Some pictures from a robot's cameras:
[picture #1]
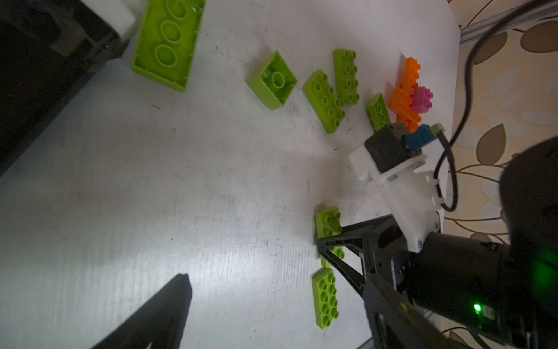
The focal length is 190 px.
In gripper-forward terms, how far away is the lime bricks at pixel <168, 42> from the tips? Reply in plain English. Counting only the direction the gripper points, the lime bricks at pixel <168, 42> is ahead of the jaw tips by 8.9 cm.
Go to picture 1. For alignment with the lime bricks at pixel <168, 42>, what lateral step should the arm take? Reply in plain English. For the fingers to line up with the lime bricks at pixel <168, 42>, the hand should shift 7.2 cm left.
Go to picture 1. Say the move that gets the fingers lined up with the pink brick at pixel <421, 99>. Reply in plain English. For a straight-on approach to the pink brick at pixel <421, 99>, shift the end effector 24.2 cm right and 4.5 cm up.
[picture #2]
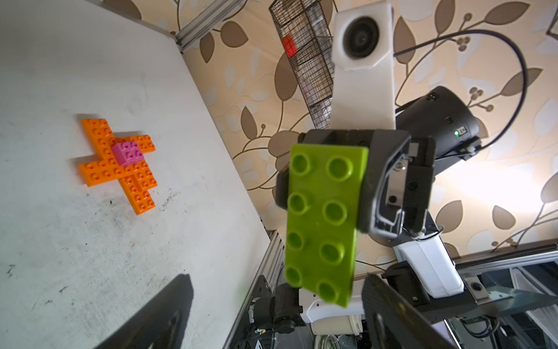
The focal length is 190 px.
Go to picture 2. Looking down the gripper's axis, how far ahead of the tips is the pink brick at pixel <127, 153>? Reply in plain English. Looking down the gripper's axis, the fingertips are behind the pink brick at pixel <127, 153> by 23.3 cm.
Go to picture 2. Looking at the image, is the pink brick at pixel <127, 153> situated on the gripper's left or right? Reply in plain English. With the gripper as reference, the pink brick at pixel <127, 153> sits to the left.
